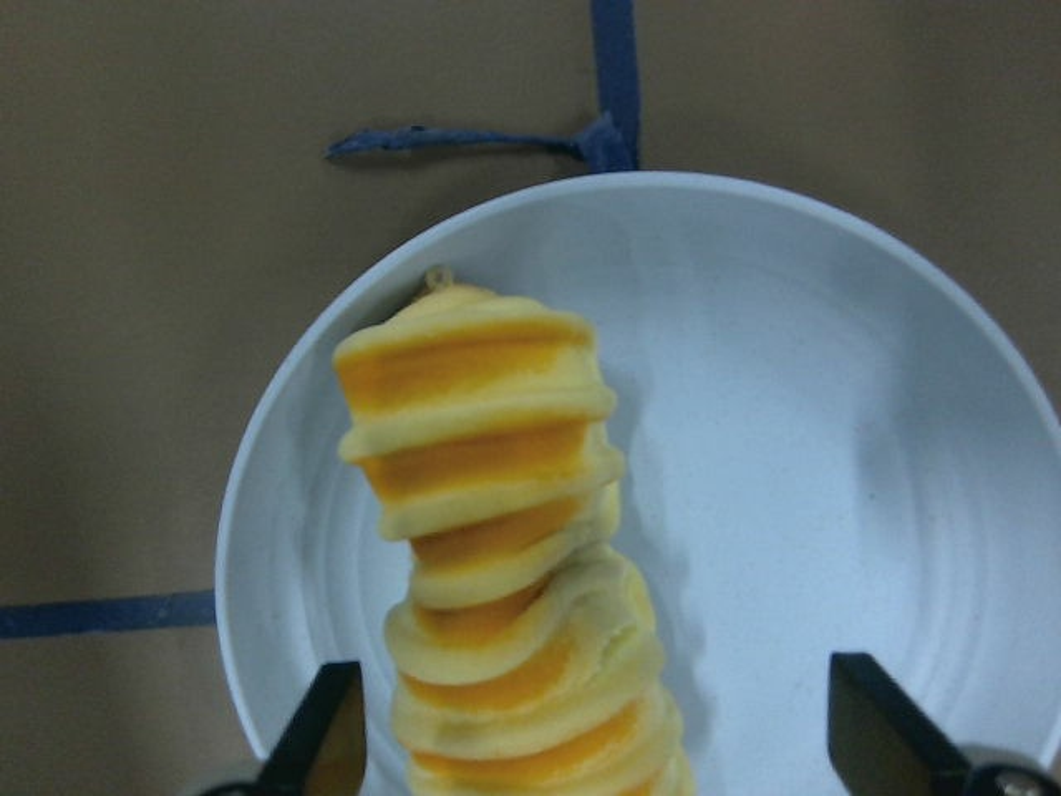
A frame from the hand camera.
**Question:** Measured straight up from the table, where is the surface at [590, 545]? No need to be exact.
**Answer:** Measured up from the table, the surface at [590, 545] is at 3 centimeters.

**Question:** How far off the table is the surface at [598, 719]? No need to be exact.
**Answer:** Relative to the table, the height of the surface at [598, 719] is 4 centimeters.

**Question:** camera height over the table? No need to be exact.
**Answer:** The camera is 20 centimeters above the table.

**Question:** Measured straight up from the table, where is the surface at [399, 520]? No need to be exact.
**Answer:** Relative to the table, the height of the surface at [399, 520] is 5 centimeters.

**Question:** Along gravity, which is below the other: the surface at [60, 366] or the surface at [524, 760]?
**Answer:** Of the surface at [60, 366] and the surface at [524, 760], the surface at [60, 366] is lower.

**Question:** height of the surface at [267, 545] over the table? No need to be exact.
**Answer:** Measured up from the table, the surface at [267, 545] is at 2 centimeters.

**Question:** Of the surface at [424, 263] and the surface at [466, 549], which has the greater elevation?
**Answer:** The one that's higher is the surface at [466, 549].

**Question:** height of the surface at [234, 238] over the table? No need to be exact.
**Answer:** Relative to the table, the height of the surface at [234, 238] is 0 centimeters.

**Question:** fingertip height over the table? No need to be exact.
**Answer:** The fingertips are 5 centimeters off the table.

